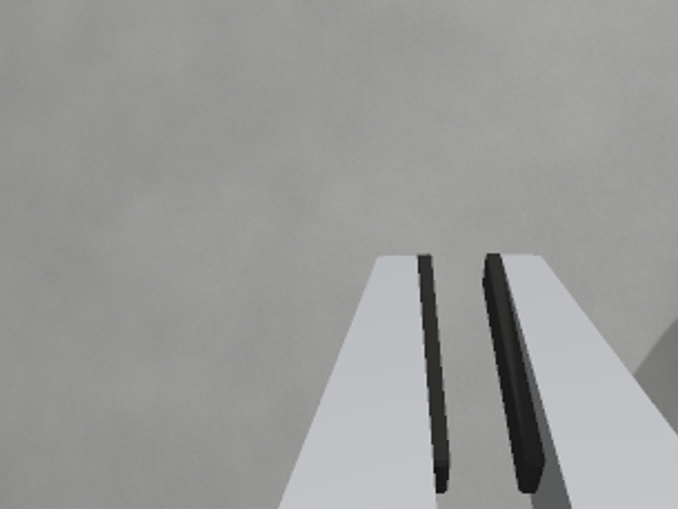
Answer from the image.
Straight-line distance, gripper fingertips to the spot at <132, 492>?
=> Approx. 5.3 inches.
